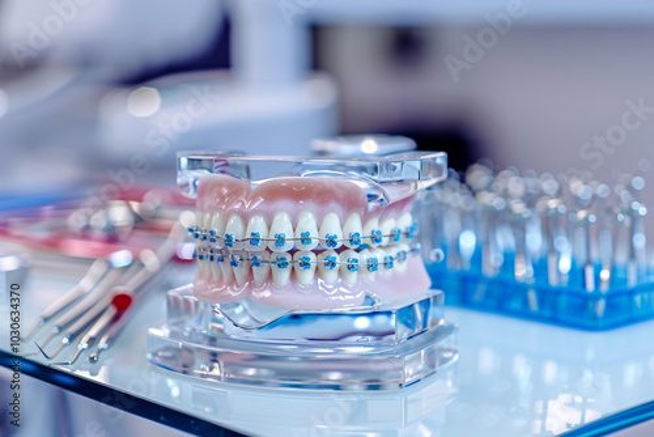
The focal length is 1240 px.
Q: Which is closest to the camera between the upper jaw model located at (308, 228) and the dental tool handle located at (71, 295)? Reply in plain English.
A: Pretty sure it's the upper jaw model.
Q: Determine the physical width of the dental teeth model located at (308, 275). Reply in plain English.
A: Just about 6.5 centimetres.
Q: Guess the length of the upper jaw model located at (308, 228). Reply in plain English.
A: About 5.6 centimetres.
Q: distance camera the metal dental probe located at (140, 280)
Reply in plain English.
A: Somewhere near 38.1 centimetres.
